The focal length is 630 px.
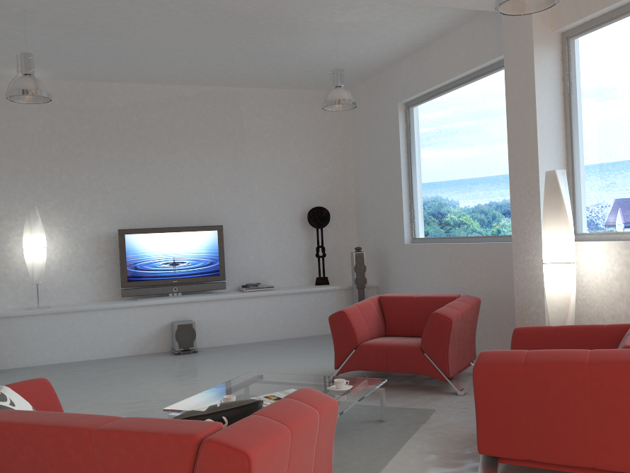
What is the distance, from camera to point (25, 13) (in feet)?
18.7

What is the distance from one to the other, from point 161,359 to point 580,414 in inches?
209

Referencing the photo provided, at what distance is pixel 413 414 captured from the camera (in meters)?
4.60

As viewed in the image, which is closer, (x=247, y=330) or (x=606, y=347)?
(x=606, y=347)

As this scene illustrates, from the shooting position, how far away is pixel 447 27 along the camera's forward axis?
22.1ft

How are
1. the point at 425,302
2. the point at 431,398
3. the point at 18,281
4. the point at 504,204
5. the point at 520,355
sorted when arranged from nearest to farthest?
the point at 520,355 < the point at 431,398 < the point at 425,302 < the point at 504,204 < the point at 18,281

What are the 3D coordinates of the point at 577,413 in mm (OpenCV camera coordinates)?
(1309, 883, 3112)

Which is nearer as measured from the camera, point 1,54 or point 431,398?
point 431,398

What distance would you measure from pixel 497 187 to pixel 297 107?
3723 millimetres

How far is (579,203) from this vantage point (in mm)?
5381

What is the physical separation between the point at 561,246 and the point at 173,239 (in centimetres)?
509

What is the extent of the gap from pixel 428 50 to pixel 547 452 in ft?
17.2

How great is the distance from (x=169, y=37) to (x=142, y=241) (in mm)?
2752

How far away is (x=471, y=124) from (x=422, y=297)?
2.07 m

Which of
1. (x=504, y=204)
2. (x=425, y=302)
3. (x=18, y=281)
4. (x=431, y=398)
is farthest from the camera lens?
(x=18, y=281)

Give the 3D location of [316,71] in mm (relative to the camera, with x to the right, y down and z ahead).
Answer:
(14, -2151, 8207)

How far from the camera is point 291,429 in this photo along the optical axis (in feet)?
7.44

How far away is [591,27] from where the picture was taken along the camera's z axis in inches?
203

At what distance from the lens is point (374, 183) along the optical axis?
8789 millimetres

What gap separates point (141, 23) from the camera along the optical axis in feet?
20.1

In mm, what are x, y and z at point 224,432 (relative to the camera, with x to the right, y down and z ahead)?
(-299, 643, 2051)

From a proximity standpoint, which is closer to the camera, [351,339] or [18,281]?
[351,339]

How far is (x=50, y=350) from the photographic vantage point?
7.40m
